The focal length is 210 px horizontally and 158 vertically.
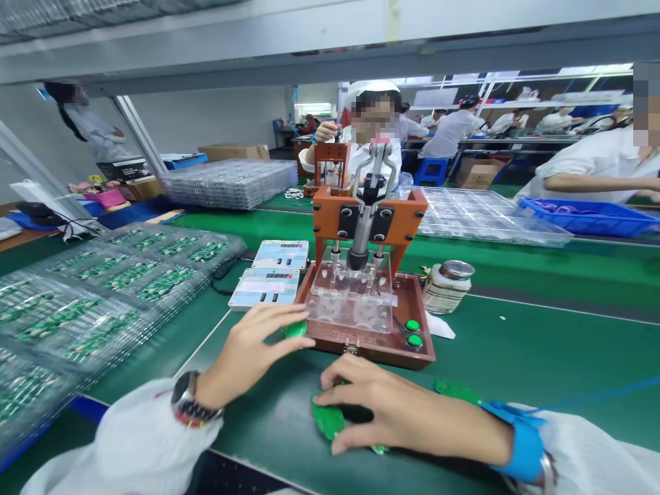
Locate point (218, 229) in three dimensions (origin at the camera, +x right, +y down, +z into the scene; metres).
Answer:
(-0.501, -0.108, 0.912)

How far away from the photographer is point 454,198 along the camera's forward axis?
0.938m

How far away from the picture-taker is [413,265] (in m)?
0.532

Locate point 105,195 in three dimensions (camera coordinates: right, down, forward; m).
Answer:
(-0.882, -0.271, 0.752)

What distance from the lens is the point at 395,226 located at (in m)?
0.257

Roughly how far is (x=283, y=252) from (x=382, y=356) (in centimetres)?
31.9

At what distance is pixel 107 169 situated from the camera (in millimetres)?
757

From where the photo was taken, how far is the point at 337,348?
291mm

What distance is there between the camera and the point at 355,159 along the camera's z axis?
1087mm

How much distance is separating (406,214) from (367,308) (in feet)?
0.602

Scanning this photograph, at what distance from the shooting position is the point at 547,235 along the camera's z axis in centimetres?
61.0

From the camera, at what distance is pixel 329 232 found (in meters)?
0.272

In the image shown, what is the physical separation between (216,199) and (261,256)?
0.501m

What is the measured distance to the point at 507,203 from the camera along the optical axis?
0.892 m

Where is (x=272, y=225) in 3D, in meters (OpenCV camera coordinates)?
(-0.231, -0.116, 0.831)

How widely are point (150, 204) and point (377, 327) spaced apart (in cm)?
108.8

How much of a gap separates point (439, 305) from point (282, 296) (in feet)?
0.892

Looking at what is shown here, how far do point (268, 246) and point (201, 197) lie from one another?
1.755ft
